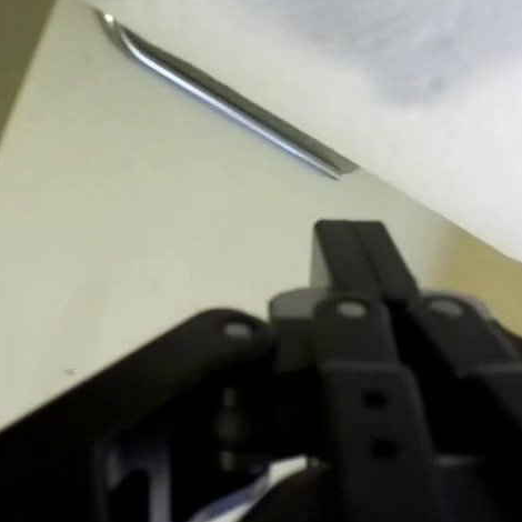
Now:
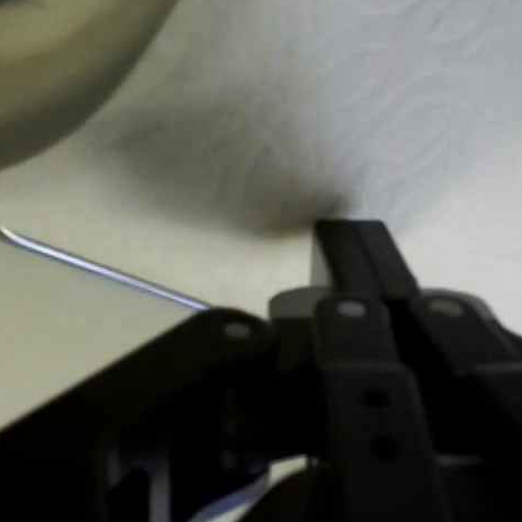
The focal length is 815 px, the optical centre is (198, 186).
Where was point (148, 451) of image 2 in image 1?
on the gripper
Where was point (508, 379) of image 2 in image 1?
on the gripper
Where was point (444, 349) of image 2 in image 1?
on the gripper
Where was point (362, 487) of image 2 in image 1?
on the gripper
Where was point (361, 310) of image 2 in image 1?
on the gripper
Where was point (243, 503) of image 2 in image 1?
on the gripper
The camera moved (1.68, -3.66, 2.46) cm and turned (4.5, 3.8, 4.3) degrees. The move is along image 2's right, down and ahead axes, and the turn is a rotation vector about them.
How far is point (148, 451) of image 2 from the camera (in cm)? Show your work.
In image 1: it moves with the camera, so can't triangulate
Depth by eye: about 10.0 cm
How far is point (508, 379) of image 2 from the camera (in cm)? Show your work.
In image 1: it moves with the camera, so can't triangulate
Depth by eye: about 10.1 cm
